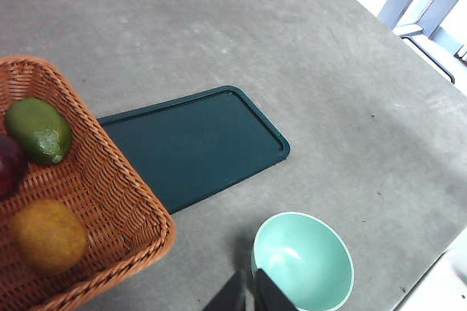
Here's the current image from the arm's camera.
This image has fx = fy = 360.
Compute the depth of the wicker basket near (130, 228) in camera coordinates.
A) 556 mm
B) 382 mm
B
How close are the fingertips to the bowl near (298, 250), distance-wise?
A) 179 mm
B) 339 mm
C) 641 mm
D) 1212 mm
B
Q: lateral offset of the wicker basket near (130, 228) from the end effector's fingertips.
A) 126 mm to the right
B) 126 mm to the left
B
